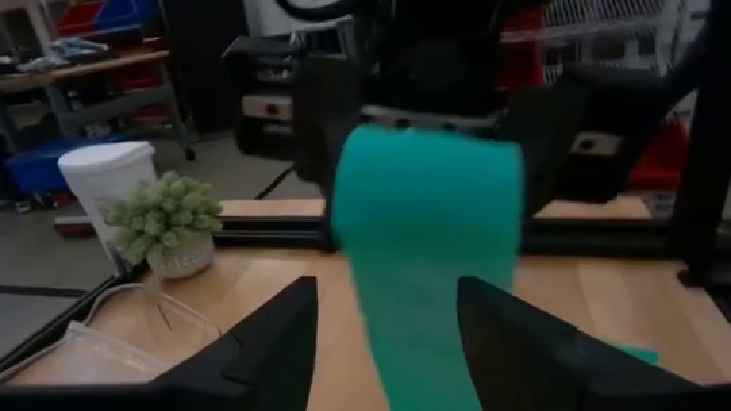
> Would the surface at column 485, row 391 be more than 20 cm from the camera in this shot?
no
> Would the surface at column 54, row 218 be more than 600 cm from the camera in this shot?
no
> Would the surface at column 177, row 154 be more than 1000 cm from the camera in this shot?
no
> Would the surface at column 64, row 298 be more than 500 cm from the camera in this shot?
no
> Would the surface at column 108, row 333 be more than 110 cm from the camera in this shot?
no
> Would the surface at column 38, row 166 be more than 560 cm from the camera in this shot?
no
